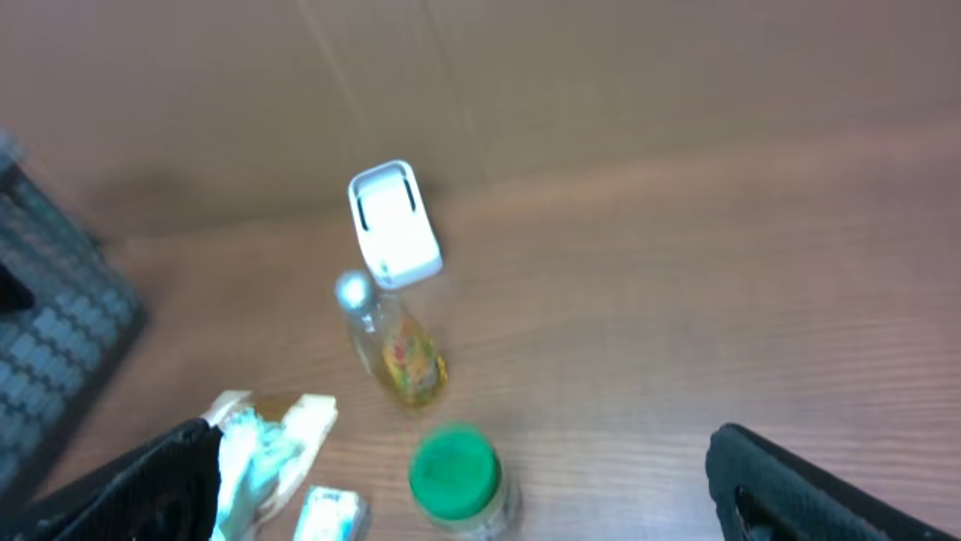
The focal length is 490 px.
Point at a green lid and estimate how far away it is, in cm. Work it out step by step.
Position in the image: (455, 471)
Edges: (422, 506), (487, 441)
Apparent size = √((487 − 422)² + (506 − 441)²) = 92 px
True size ≈ 6.3 cm
Distance = focal length × true size / apparent size = 490 × 6.3 / 92 = 33.6 cm
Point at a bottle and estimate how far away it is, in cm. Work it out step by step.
Position in the image: (392, 343)
Edges: (360, 358), (412, 317)
Apparent size = √((412 − 360)² + (358 − 317)²) = 66 px
True size ≈ 5.7 cm
Distance = focal length × true size / apparent size = 490 × 5.7 / 66 = 42.3 cm
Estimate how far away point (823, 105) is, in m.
0.553
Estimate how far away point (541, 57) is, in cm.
55.7
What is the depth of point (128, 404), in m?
0.614
